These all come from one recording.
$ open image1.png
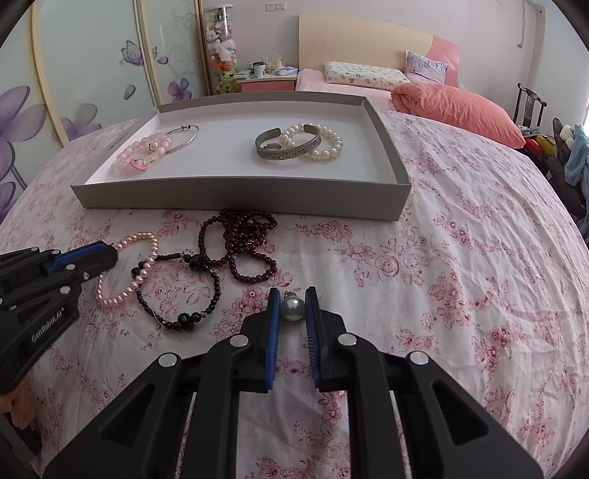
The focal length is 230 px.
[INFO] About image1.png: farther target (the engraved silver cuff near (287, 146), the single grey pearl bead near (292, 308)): engraved silver cuff
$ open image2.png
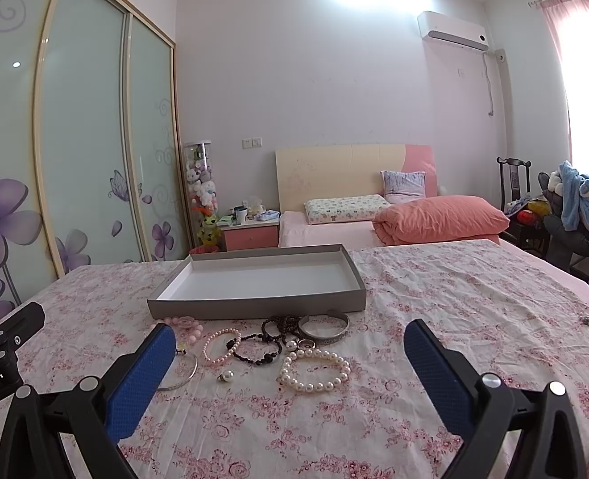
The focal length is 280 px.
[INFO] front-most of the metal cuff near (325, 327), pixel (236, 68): metal cuff near (325, 327)
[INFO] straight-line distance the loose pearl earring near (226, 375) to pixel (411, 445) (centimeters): 19.1
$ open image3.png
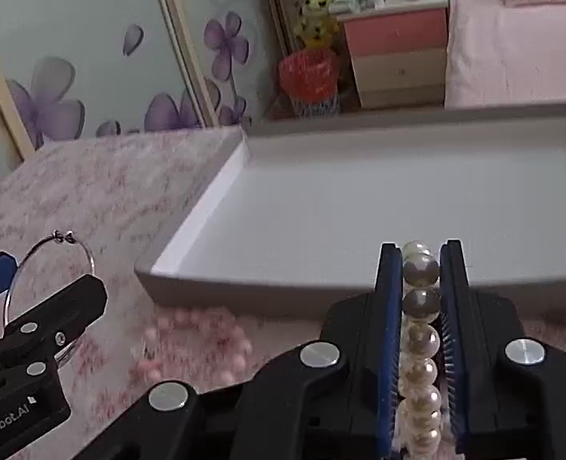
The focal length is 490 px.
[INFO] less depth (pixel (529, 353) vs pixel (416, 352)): pixel (529, 353)
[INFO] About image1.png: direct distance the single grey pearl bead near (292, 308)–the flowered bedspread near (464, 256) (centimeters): 13.4
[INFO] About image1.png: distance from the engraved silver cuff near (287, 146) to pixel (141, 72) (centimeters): 151.1
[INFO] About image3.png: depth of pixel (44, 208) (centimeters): 55.1
